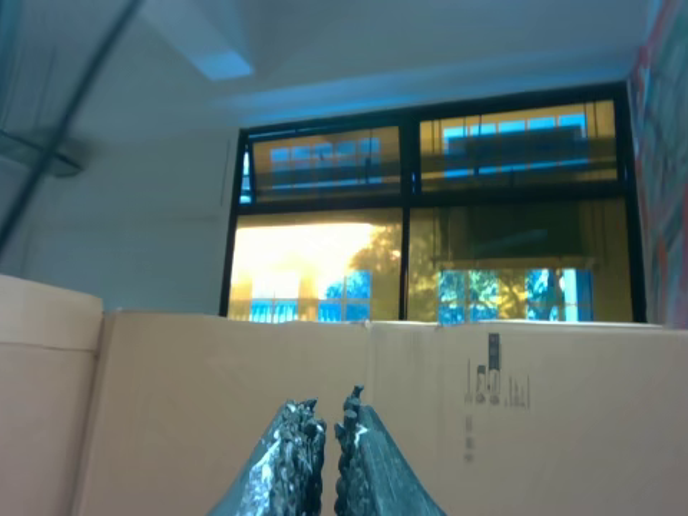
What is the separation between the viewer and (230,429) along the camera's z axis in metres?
0.995

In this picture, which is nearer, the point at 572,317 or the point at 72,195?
the point at 572,317

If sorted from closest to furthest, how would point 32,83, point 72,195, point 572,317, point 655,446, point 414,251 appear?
point 655,446 < point 572,317 < point 414,251 < point 32,83 < point 72,195

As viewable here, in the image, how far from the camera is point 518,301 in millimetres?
2647

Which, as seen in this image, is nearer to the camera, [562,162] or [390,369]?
[390,369]

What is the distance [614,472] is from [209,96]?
10.168 ft

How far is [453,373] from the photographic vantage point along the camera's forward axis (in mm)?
869

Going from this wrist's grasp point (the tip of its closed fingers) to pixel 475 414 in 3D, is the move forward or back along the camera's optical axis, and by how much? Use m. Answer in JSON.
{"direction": "forward", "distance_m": 0.746}

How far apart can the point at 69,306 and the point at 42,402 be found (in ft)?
0.766

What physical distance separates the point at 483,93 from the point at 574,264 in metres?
1.139

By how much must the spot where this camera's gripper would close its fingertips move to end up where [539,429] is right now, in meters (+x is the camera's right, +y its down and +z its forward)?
(0.338, 0.260, 0.708)

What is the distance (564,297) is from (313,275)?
58.85 inches

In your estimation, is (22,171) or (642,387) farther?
(22,171)

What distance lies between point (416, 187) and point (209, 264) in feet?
4.866

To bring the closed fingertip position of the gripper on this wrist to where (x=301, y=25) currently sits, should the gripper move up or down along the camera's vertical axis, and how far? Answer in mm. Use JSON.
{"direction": "up", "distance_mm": 1316}

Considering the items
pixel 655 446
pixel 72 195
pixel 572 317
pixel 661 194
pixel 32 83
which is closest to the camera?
pixel 655 446

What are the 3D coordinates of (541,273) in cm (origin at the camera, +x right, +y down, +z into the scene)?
(110.7, 8.4, 262.7)

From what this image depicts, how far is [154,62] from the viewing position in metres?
2.910

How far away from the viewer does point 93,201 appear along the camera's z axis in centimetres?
358.1

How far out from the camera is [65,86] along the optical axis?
336.8 centimetres

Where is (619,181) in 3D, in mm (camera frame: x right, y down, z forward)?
(1504, -419, 2541)

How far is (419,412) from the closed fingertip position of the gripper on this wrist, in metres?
0.831

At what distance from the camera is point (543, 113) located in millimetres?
2729

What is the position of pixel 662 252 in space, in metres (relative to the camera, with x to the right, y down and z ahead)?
(1.346, -0.022, 1.969)

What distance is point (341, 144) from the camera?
3142 millimetres

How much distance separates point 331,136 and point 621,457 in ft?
8.970

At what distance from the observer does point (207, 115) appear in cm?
329.6
